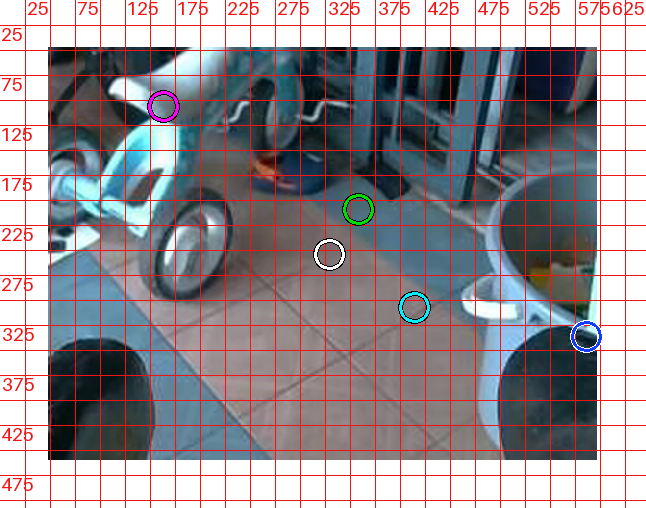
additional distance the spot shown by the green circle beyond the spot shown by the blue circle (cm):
108.7
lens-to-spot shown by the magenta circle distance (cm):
102.0
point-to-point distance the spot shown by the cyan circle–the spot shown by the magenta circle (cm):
41.9
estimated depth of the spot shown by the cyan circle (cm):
104.8
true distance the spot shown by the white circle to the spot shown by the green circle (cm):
10.5
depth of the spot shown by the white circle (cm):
111.3
